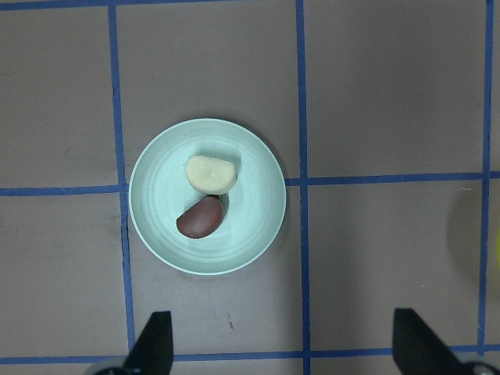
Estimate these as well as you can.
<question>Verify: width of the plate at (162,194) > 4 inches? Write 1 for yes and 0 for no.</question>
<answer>1</answer>
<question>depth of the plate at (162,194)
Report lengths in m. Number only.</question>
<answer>0.48</answer>
